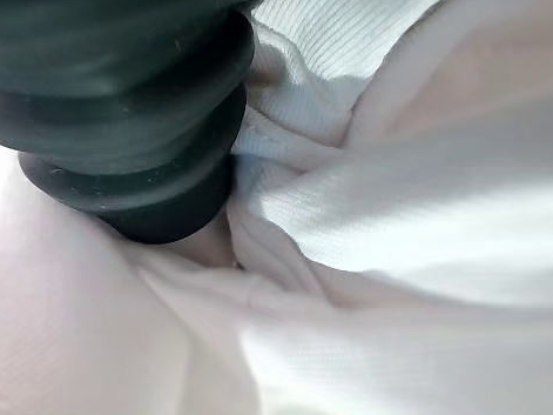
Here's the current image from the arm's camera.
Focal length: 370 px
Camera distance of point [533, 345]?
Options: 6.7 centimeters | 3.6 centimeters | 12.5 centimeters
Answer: 6.7 centimeters
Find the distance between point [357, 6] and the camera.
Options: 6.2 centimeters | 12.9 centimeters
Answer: 6.2 centimeters
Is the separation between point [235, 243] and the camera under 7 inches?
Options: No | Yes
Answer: Yes
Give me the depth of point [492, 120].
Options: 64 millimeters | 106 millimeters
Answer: 64 millimeters
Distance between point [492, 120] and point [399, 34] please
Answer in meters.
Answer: 0.021 meters
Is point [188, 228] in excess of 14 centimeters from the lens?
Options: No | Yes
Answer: No
